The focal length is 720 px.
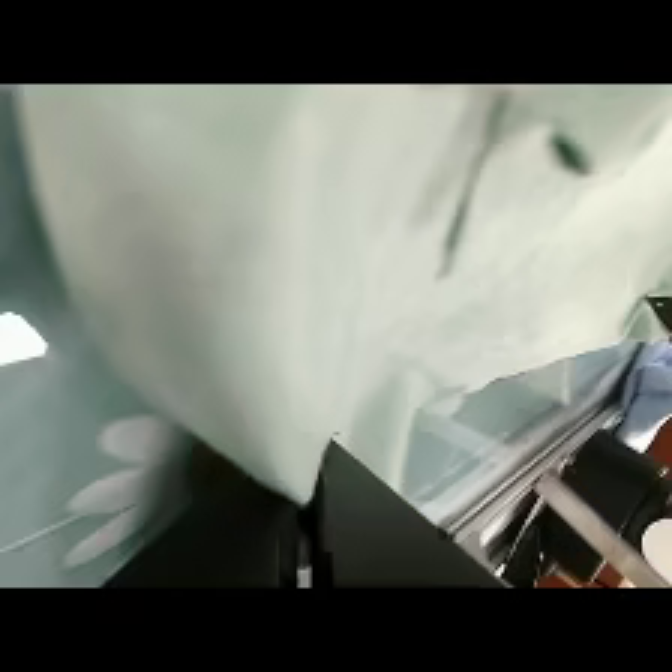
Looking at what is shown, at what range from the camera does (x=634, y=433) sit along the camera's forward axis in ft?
2.591

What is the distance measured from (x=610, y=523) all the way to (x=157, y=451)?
571mm

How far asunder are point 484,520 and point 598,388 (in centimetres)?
21.3

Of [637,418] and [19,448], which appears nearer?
[19,448]

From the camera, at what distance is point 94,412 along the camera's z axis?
0.179 m

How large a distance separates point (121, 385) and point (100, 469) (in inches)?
1.06

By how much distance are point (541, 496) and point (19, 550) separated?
59.3 cm

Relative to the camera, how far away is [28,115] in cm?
12.5

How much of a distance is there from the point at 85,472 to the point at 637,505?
0.603 metres

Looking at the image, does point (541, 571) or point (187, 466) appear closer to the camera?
point (187, 466)

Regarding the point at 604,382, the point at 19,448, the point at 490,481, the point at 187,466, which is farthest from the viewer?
the point at 604,382

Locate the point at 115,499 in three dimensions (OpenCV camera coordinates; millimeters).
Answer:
(-56, 43, 205)

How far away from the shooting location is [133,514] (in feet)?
0.705

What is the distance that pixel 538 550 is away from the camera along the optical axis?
0.777 m

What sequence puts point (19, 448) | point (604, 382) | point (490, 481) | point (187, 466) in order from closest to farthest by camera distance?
point (19, 448) < point (187, 466) < point (490, 481) < point (604, 382)

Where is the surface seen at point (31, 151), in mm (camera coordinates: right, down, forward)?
(-50, -35, 129)

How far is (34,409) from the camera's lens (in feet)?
0.540

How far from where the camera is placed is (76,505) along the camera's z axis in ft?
0.634

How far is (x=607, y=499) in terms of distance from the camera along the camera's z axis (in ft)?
2.214

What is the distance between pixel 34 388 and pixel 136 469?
0.052 m

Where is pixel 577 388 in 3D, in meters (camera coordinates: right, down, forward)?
(0.231, 0.036, 0.630)

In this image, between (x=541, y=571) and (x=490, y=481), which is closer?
(x=490, y=481)

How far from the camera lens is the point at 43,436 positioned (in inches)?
6.74
